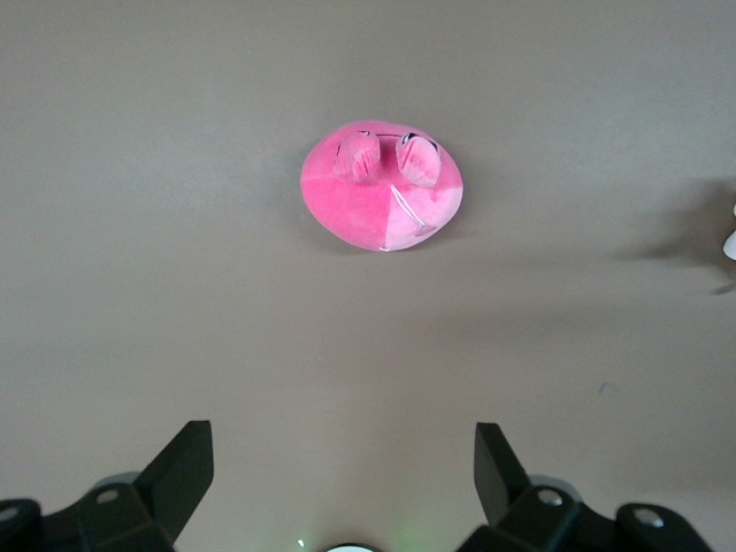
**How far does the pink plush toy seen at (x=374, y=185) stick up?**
0.183 m

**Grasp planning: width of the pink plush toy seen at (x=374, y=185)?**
0.159 m

